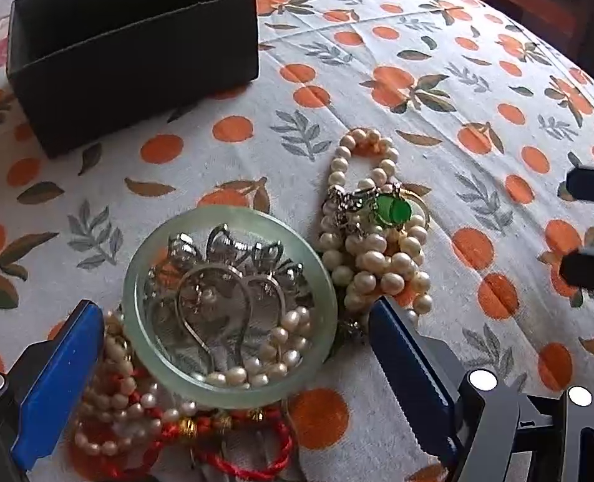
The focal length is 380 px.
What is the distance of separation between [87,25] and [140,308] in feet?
0.740

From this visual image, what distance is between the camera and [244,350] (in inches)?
5.01

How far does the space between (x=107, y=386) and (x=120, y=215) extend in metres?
0.076

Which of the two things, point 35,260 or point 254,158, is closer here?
point 35,260

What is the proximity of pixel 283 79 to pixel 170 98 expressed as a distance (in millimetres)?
68

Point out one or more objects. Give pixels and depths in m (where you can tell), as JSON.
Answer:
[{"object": "green stone", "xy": [393, 209], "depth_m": 0.139}, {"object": "pale green jade bangle", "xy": [138, 325]}, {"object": "open black box", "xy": [132, 51], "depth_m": 0.147}, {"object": "silver brooch", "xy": [219, 282], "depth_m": 0.128}]

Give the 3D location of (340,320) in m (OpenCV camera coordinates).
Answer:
(0.016, 0.028, 0.135)

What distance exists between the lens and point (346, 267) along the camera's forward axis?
14.1 cm

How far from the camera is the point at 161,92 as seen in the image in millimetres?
176

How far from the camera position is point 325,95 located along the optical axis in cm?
20.4

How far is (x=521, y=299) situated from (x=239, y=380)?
0.119 meters

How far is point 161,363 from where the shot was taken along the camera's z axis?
0.103 meters

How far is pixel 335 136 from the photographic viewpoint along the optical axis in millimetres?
186

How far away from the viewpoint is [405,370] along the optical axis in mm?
93

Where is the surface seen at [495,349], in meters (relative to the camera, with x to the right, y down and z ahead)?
(0.079, 0.043, 0.132)

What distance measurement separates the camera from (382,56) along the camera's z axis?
0.233m

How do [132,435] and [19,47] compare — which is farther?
[19,47]

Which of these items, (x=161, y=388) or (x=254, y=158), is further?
(x=254, y=158)
